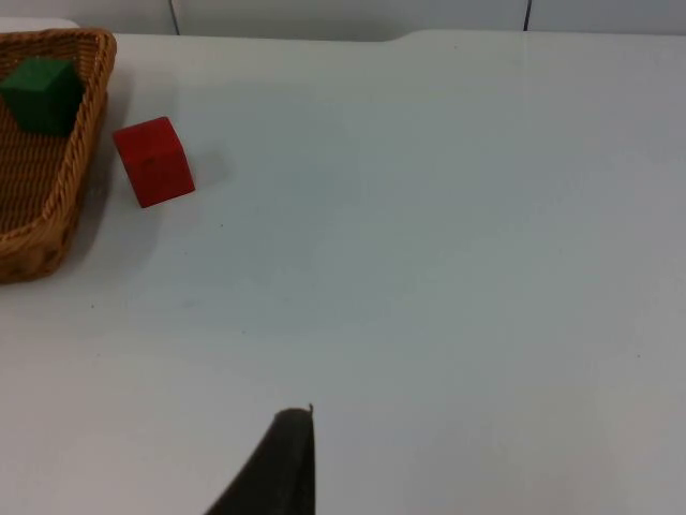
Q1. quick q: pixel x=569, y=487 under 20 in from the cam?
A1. Yep.

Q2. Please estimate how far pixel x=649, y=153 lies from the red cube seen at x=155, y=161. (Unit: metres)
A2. roughly 0.42 m

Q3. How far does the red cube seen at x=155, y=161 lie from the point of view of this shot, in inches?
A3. 21 in.

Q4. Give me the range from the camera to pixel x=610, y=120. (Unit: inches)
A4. Approximately 24 in.

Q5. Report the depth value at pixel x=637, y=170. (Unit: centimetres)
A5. Estimated at 57 cm.

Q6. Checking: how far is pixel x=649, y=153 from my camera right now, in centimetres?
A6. 58 cm or so.

